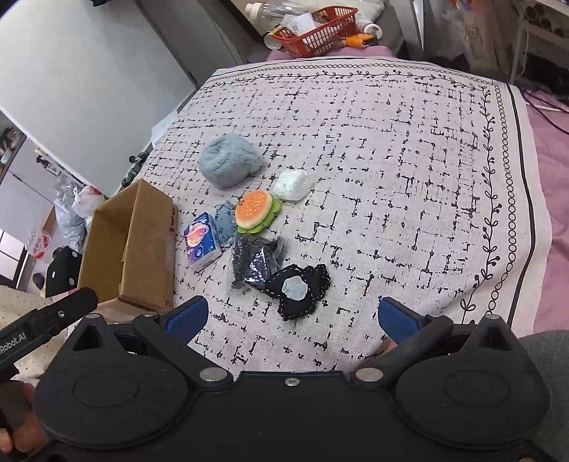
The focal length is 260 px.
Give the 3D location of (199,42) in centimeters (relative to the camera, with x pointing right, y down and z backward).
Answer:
(-49.9, -103.7, -109.2)

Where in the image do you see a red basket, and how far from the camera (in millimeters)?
(316,32), 457 millimeters

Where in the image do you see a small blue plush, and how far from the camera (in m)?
(224, 221), 0.347 m

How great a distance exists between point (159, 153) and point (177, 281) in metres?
0.327

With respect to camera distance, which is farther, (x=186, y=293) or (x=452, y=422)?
(x=186, y=293)

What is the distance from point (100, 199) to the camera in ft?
3.886

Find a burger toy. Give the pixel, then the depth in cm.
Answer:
(254, 210), 31.6 cm

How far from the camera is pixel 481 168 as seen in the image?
270 millimetres

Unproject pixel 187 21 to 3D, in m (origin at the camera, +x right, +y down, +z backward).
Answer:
(-0.539, -1.099, -0.957)

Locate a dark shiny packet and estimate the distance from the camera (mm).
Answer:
[254,263], 290 mm

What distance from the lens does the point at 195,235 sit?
14.00 inches

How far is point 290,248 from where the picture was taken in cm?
31.2

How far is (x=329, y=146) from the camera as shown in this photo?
1.195ft

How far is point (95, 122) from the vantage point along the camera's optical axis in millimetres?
1004

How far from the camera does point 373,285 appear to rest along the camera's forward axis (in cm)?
25.8

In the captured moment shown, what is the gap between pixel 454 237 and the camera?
249 millimetres

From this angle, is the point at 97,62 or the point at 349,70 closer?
the point at 349,70

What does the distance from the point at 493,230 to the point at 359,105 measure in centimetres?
27.2

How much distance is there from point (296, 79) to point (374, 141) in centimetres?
24.4

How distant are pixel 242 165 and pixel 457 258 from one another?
0.301m

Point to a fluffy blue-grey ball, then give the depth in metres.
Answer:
[229, 164], 0.355 metres

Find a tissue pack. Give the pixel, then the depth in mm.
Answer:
(201, 245), 343 mm

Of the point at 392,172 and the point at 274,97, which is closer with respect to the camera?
the point at 392,172
